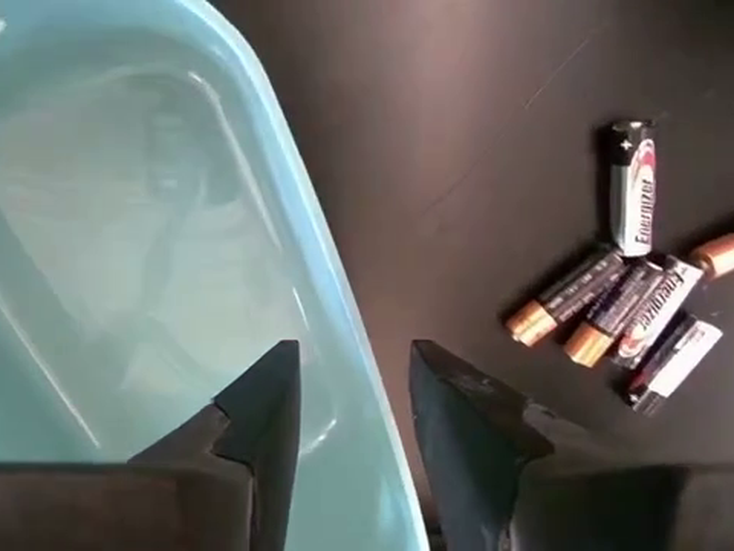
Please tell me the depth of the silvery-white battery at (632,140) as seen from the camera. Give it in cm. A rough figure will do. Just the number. 17
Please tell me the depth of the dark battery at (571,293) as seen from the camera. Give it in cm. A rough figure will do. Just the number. 20
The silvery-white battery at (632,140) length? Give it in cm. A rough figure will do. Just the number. 5
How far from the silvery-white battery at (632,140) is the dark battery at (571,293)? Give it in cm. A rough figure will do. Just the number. 6
